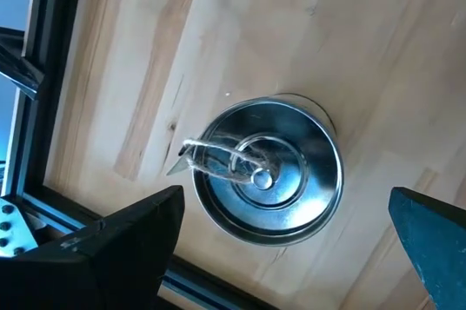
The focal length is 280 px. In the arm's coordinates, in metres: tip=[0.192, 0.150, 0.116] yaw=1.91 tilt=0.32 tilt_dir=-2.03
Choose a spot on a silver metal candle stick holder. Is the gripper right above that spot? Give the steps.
Silver metal candle stick holder: at (270, 181)
Spot straight below the gripper: (299, 186)
Offset right in the picture ≈ -0.013 m
Offset up in the picture ≈ 0.003 m
Picture right, in the arm's axes = (cos(yaw), sin(yaw)) = (cos(1.91), sin(1.91)) = (-0.333, 0.943)
Picture up, in the arm's axes = (-sin(yaw), cos(yaw)) = (-0.943, -0.333)
Move = offset right × picture right + offset up × picture up = -0.013 × (-0.333, 0.943) + 0.003 × (-0.943, -0.333) = (0.002, -0.013) m
Target = tip + move = (0.192, 0.150) + (0.002, -0.013) = (0.194, 0.137) m
Length of the move = √(0.002² + (-0.013)²) = 0.013 m
Lined up (within 0.02 m)? 0.013 < 0.02, so yes
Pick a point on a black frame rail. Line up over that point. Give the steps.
Black frame rail: at (36, 93)
Spot straight below the gripper: (299, 186)
Offset right in the picture ≈ -0.223 m
Offset up in the picture ≈ 0.057 m
Picture right, in the arm's axes = (cos(yaw), sin(yaw)) = (cos(1.91), sin(1.91)) = (-0.333, 0.943)
Picture up, in the arm's axes = (-sin(yaw), cos(yaw)) = (-0.943, -0.333)
Move = offset right × picture right + offset up × picture up = -0.223 × (-0.333, 0.943) + 0.057 × (-0.943, -0.333) = (0.021, -0.229) m
Target = tip + move = (0.192, 0.150) + (0.021, -0.229) = (0.213, -0.079) m
Length of the move = √(0.021² + (-0.229)²) = 0.230 m
Lined up already (within 0.02 m)? 0.230 ≥ 0.02, so no
